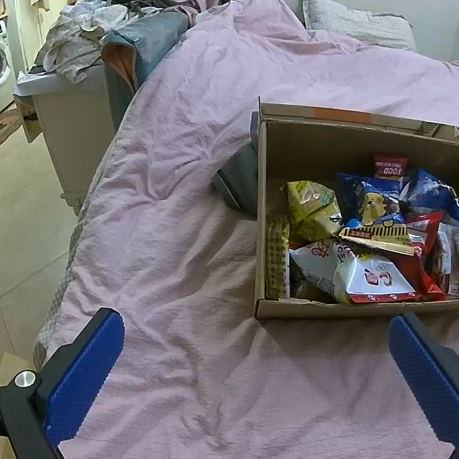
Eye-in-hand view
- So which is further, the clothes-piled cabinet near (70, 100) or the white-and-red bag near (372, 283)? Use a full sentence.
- Between the clothes-piled cabinet near (70, 100) and the white-and-red bag near (372, 283), the object deeper in the scene is the clothes-piled cabinet.
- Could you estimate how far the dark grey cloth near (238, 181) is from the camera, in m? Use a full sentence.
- In camera coordinates, the dark grey cloth near (238, 181) has a depth of 0.417 meters.
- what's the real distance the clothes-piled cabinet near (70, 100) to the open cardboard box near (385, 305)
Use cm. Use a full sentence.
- The 3D distance between the clothes-piled cabinet near (70, 100) and the open cardboard box near (385, 305) comes to 84.5 centimeters.
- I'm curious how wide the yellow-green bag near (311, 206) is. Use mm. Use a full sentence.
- The true width of the yellow-green bag near (311, 206) is 52 millimeters.
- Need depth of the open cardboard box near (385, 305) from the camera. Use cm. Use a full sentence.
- Seen from the camera, the open cardboard box near (385, 305) lies at a depth of 23.4 centimeters.
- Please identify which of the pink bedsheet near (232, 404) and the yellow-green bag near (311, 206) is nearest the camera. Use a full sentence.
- Of the pink bedsheet near (232, 404) and the yellow-green bag near (311, 206), the lower depth value goes to the pink bedsheet.
